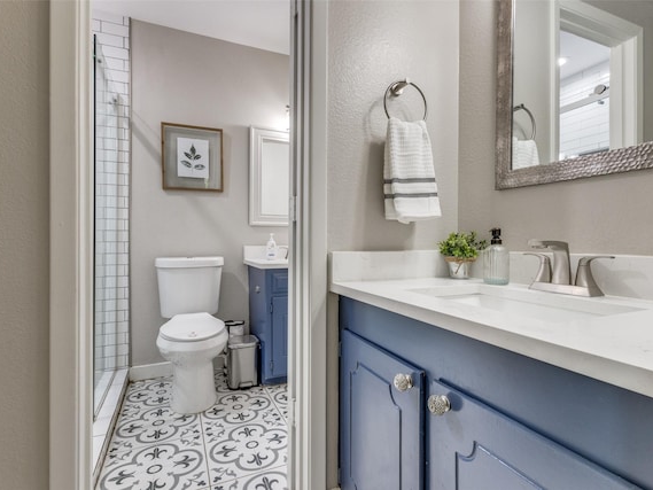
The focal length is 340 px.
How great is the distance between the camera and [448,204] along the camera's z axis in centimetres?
137

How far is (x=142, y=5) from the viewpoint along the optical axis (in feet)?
6.95

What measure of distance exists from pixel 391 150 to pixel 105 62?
6.40 ft

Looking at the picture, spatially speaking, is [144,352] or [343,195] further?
[144,352]

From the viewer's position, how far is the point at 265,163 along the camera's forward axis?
103 inches

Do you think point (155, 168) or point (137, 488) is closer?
point (137, 488)

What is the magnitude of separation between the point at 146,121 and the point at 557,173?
7.86 feet

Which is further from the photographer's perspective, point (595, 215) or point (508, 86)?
point (508, 86)

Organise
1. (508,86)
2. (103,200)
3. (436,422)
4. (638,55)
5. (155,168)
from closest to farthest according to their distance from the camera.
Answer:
(436,422)
(638,55)
(508,86)
(103,200)
(155,168)

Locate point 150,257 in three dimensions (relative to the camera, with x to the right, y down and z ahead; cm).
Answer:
(-119, 9, 232)

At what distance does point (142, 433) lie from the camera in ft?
5.59

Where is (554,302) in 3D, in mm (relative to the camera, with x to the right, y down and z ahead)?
(639, 160, 929)

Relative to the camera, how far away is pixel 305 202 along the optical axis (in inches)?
44.9

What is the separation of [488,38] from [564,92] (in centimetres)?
41

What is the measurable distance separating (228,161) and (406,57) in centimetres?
161

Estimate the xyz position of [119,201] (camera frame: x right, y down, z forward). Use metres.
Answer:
(-1.35, -0.29, 2.25)

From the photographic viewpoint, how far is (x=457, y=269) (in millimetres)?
1263

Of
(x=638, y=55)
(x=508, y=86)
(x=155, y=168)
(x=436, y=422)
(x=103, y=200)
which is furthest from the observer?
(x=155, y=168)

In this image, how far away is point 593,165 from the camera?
3.12 ft

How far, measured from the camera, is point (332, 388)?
3.82 ft

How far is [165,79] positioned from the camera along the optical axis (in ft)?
7.72

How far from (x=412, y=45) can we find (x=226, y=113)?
1.64 m

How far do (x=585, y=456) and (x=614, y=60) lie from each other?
3.39ft
